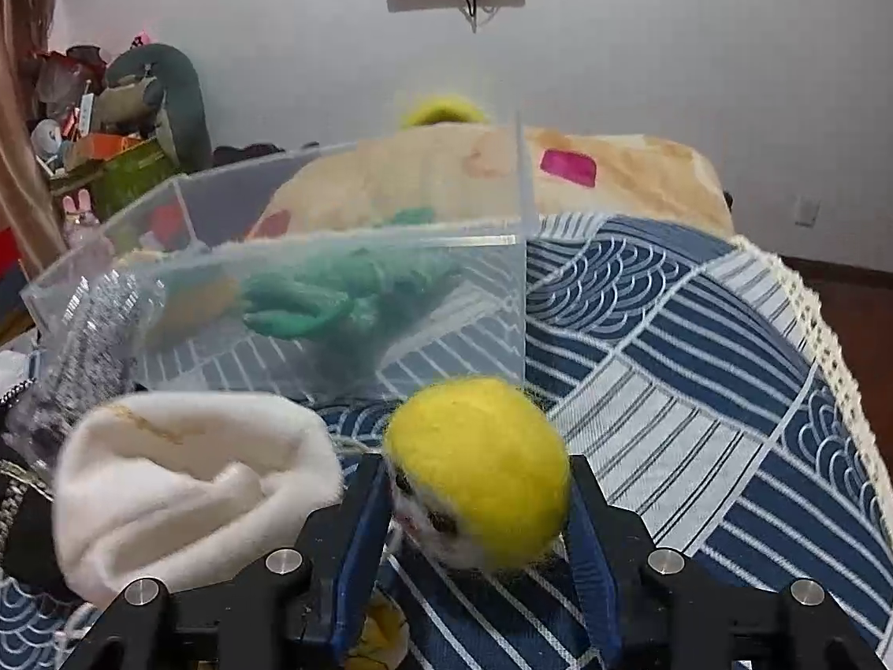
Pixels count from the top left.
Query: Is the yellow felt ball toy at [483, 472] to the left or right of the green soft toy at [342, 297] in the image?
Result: right
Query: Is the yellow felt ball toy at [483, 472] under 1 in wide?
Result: no
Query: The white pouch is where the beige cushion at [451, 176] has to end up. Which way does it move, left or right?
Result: left
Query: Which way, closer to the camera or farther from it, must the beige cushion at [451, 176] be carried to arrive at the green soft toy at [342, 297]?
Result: closer
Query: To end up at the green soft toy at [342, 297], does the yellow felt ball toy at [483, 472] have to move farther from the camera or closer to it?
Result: farther
